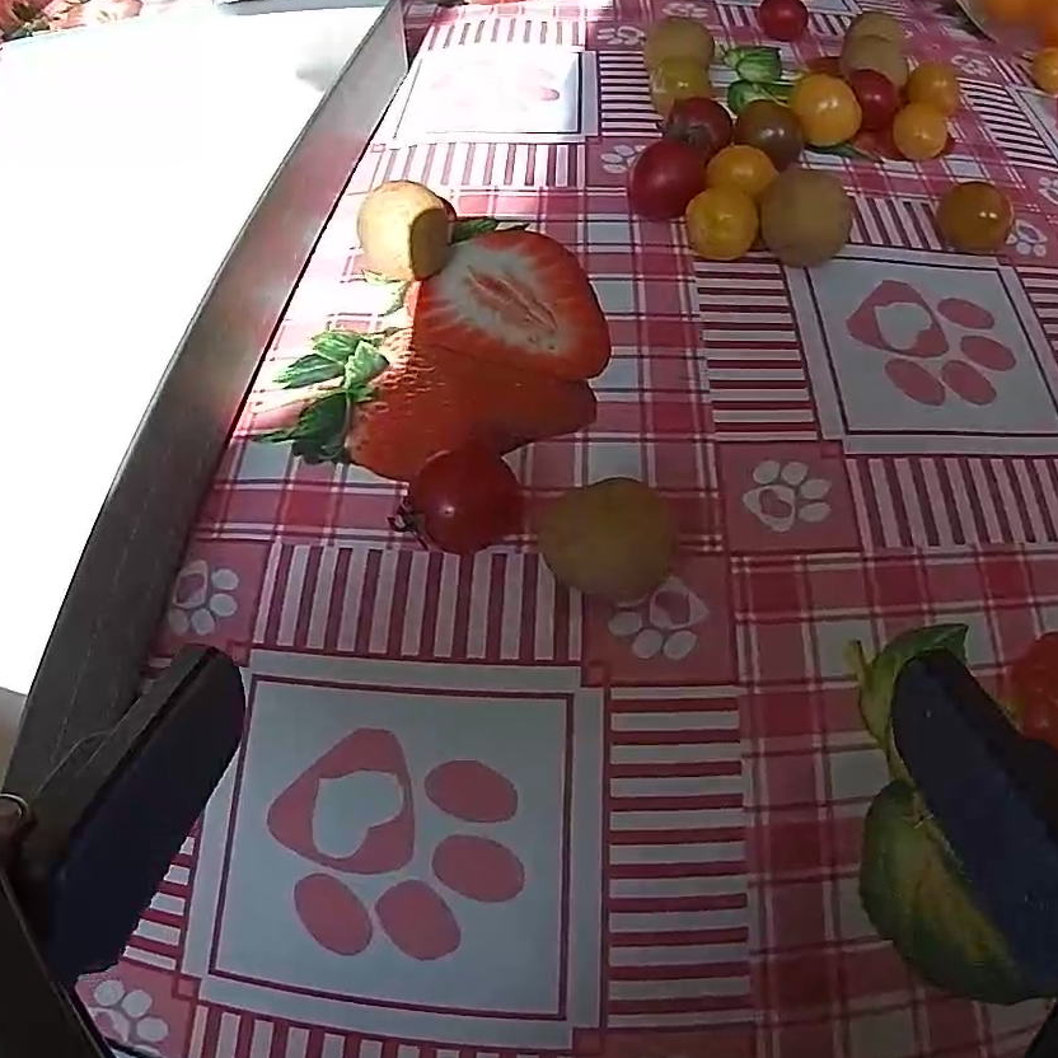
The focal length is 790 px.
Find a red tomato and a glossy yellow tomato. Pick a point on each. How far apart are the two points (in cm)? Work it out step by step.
Red tomato: at (462, 501), depth ≈ 14.9 cm
Glossy yellow tomato: at (828, 111), depth ≈ 22.7 cm
Difference in the image plane ≈ 15.5 cm
Depth difference = 22.7 − 14.9 = 7.8 cm
Total distance = √(difference in the image plane² + depth difference²) = √(15.5² + 7.8²) = 17.4 cm
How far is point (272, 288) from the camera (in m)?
0.19
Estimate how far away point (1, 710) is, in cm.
13.0
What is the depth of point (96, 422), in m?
0.17
